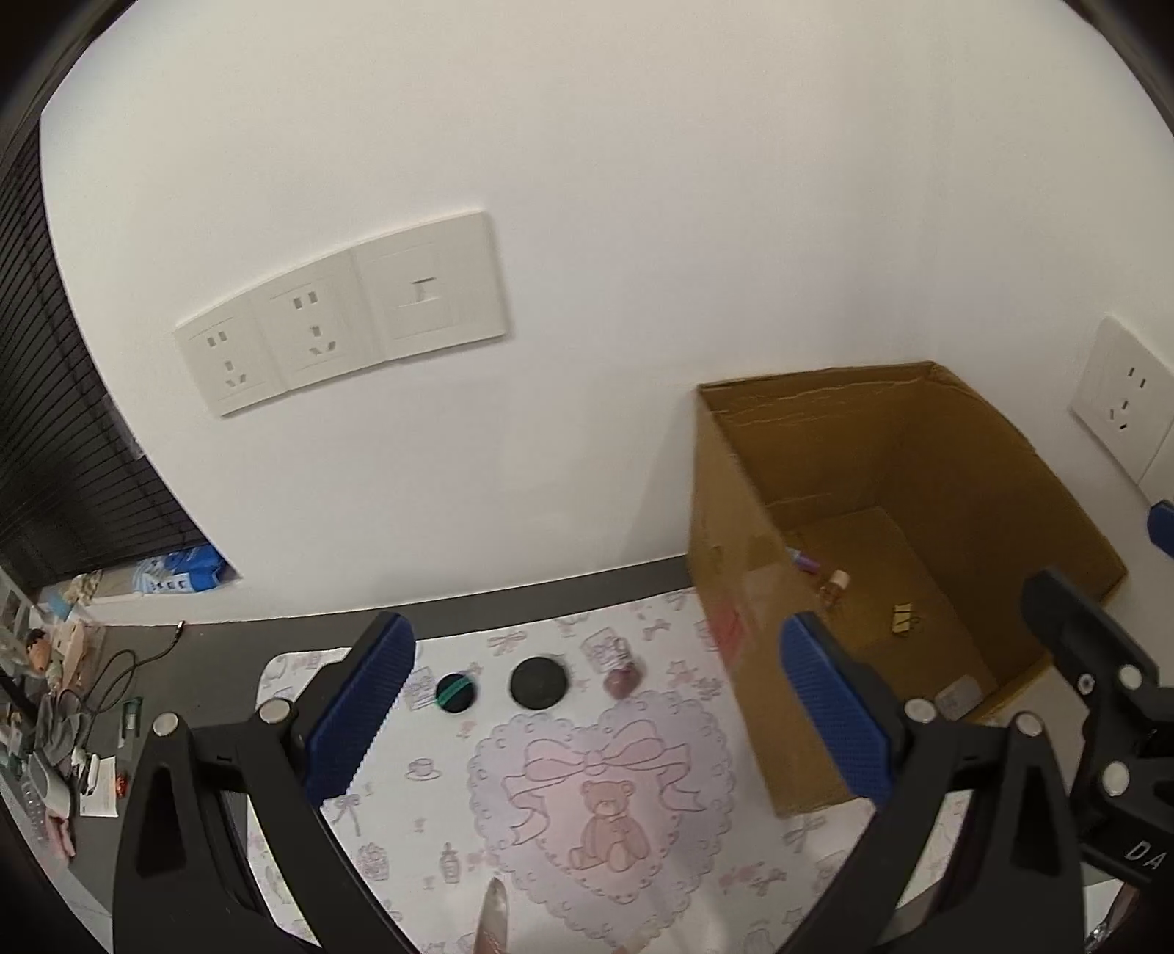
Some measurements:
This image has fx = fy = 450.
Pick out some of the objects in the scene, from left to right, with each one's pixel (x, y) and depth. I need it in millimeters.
white wall socket: [314, 318]; 236 mm
white wall socket: [437, 285]; 244 mm
black round disc: [456, 693]; 372 mm
black round disc: [537, 683]; 378 mm
white patterned placemat: [600, 818]; 295 mm
small amber bottle: [832, 589]; 394 mm
brown cardboard box: [896, 505]; 445 mm

